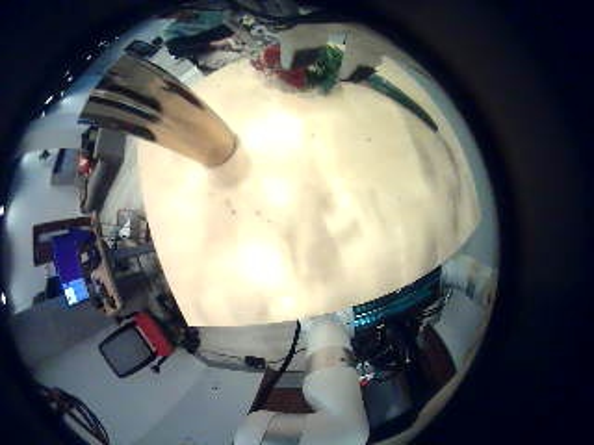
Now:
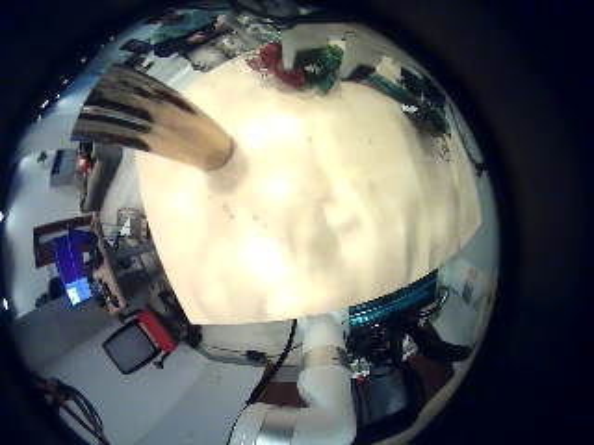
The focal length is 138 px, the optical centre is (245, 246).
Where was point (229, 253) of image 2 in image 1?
[230, 251]
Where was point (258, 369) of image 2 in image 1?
[258, 375]
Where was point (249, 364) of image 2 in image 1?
[248, 370]
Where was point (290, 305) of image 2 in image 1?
[291, 306]
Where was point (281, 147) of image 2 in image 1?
[283, 145]
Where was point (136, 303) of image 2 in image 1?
[133, 305]
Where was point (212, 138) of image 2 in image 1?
[216, 134]
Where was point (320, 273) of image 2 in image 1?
[323, 271]
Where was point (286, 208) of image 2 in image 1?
[289, 205]
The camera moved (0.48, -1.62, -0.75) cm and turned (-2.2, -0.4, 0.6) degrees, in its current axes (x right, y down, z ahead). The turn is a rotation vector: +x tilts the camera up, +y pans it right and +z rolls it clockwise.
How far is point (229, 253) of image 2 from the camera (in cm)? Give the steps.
In image 1: (230, 251)
Lens distortion: small
Without the rotation = (230, 251) rotated by (2.2, 0.4, -0.6) degrees = (231, 246)
Parallax in y = 246 − 253 = -7 px, too small to triangulate
Depth ≈ 32.5 cm
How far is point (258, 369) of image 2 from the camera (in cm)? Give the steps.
In image 1: (258, 375)
Lens distortion: too large to triangulate
Depth ≈ 128.1 cm
